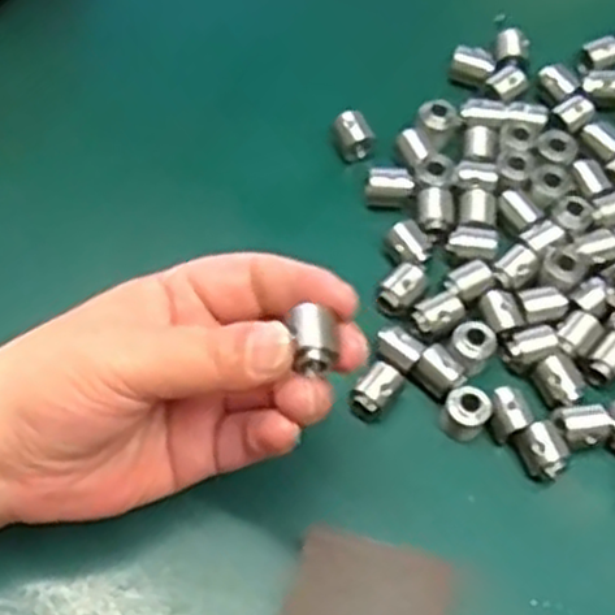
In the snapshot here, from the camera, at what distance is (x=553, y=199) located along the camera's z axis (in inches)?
15.93

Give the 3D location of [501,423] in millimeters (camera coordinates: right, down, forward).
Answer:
(71, 43, 355)

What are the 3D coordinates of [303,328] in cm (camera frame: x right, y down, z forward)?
(-0.1, 0.6, 28.0)

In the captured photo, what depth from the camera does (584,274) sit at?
0.387m

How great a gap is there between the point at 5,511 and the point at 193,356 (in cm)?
8.4

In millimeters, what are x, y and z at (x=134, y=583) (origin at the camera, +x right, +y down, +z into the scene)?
(-60, 95, 329)

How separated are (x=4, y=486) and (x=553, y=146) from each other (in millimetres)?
263

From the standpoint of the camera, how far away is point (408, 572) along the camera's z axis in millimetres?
309

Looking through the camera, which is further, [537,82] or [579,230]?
[537,82]

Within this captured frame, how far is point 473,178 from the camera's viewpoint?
0.409m

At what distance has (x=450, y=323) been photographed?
1.231ft

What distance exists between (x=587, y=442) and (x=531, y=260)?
0.078 m

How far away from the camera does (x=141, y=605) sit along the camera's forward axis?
1.067 ft

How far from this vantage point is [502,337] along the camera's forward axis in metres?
0.373

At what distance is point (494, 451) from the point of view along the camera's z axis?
367 millimetres

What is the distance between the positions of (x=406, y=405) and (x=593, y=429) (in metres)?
0.069

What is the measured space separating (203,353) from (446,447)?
12.8 centimetres

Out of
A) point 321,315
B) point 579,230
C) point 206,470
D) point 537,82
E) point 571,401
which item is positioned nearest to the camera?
point 321,315

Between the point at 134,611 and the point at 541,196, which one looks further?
the point at 541,196

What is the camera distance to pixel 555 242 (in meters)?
0.395

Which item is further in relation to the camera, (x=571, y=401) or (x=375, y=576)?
(x=571, y=401)

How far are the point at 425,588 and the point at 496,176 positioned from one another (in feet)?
0.597

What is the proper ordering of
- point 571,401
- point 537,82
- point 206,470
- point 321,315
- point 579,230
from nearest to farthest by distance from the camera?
point 321,315 → point 206,470 → point 571,401 → point 579,230 → point 537,82
